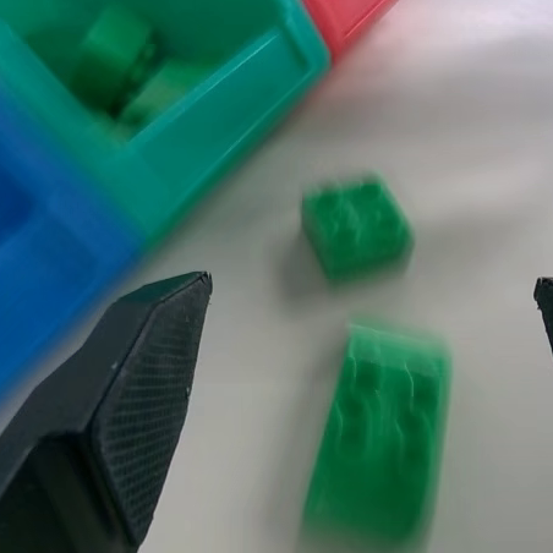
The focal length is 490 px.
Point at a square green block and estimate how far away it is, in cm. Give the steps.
Pixel: (372, 488)
Endpoints: (327, 423), (441, 445)
Size in pixels = sqrt((441 - 327)^2 + (445 - 423)^2) = 116 px
Actual size ≈ 3.2 cm
Distance = focal length * actual size / size in pixels = 490 * 3.2 / 116 = 13.5 cm
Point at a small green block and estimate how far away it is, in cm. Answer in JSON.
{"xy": [116, 54], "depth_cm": 21.9}
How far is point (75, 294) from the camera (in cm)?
14.1
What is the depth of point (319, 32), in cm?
21.5
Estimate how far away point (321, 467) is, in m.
0.13
